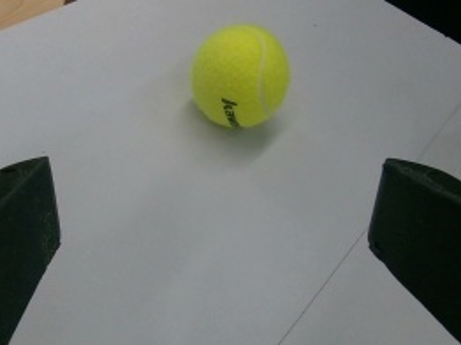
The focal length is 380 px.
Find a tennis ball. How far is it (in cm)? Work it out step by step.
Pixel: (240, 66)
Edges: (241, 25), (241, 125)
Apparent span = 125 - 25 = 100 px
Physical span ≈ 6.1 cm
Depth = focal length × physical span / apparent span = 380 × 6.1 / 100 = 23.2 cm
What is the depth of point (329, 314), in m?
0.216
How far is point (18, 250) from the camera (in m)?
0.081
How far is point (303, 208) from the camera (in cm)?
25.2
